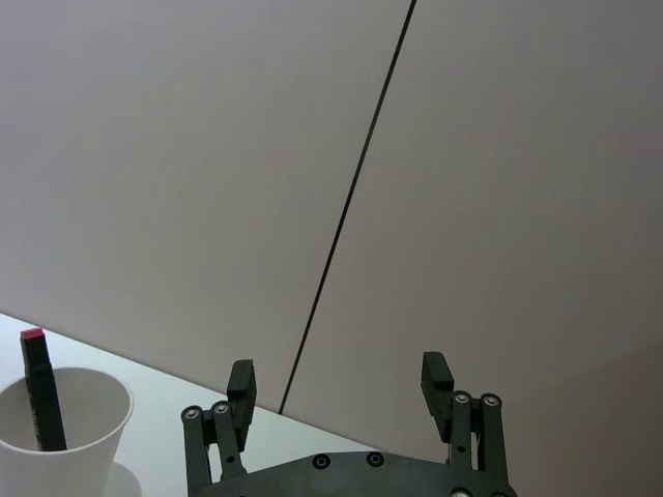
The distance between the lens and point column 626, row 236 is 39 cm.
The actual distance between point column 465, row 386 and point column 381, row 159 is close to 27 cm.
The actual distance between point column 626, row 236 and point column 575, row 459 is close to 27 cm.
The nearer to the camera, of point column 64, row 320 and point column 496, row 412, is point column 496, row 412.
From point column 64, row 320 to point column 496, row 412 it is 55 cm.
